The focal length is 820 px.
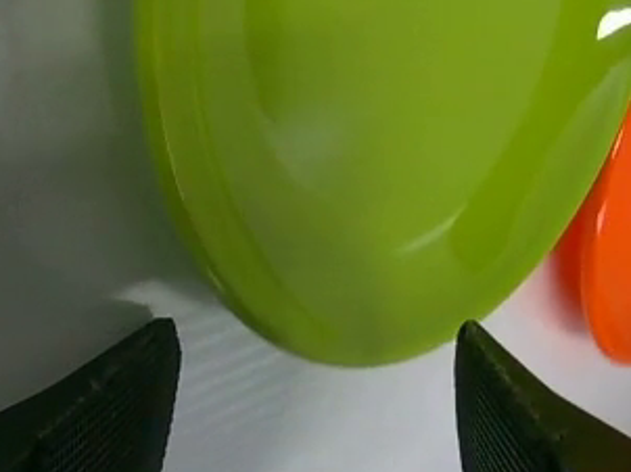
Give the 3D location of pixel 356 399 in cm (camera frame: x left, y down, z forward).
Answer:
(-1.0, 4.0, 20.2)

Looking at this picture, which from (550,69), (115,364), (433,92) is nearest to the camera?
(115,364)

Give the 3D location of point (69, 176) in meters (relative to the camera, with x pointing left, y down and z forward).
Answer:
(0.038, -0.009, 0.129)

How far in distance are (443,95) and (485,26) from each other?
0.75 inches

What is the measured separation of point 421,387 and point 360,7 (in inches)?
4.31

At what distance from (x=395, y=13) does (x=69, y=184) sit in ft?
0.236

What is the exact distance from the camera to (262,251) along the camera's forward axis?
5.99 inches

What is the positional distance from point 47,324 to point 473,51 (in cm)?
10.7

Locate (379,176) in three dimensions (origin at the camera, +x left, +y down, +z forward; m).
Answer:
(-0.013, -0.012, 0.172)

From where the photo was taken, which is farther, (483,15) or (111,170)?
(483,15)

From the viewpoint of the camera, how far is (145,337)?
135 millimetres

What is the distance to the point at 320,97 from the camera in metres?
0.153

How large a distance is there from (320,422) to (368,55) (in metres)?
0.087

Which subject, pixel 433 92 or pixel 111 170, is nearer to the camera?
pixel 111 170

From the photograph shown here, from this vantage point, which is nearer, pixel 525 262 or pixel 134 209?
pixel 134 209

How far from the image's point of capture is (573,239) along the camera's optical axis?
246 mm

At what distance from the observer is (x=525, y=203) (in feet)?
0.667

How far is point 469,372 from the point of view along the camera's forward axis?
0.125 m

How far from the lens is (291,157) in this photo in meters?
0.153

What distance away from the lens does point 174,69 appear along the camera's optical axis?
12.5 centimetres

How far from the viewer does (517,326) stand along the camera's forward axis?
25.0 cm

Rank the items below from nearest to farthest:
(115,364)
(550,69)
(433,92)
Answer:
(115,364) < (433,92) < (550,69)

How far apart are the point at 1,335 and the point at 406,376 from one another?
0.376 ft
